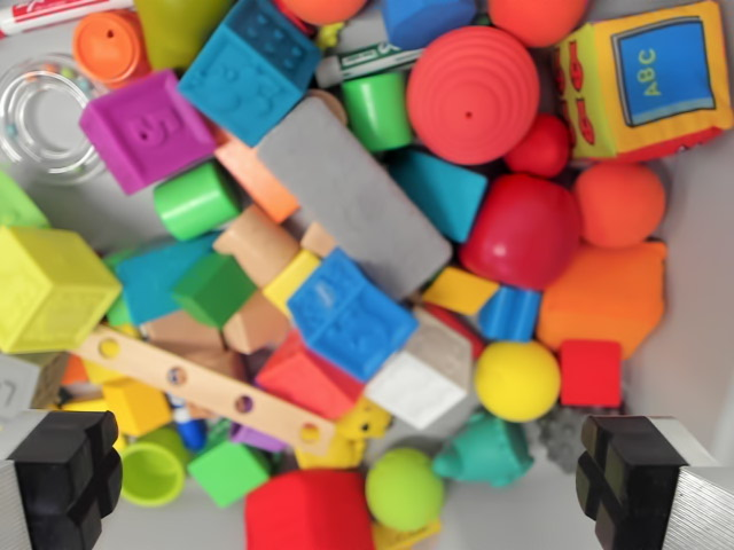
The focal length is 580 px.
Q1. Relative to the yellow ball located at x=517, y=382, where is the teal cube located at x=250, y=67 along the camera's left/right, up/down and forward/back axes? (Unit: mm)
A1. left: 166 millimetres, up: 187 millimetres and back: 87 millimetres

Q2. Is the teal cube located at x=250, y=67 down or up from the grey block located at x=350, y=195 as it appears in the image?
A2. up

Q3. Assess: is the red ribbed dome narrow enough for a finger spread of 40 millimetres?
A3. no

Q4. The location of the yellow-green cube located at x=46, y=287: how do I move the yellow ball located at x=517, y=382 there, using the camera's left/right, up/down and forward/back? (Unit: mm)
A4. left: 281 millimetres, up: 68 millimetres and back: 80 millimetres

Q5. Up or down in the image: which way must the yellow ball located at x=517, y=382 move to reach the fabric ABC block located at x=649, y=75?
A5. up

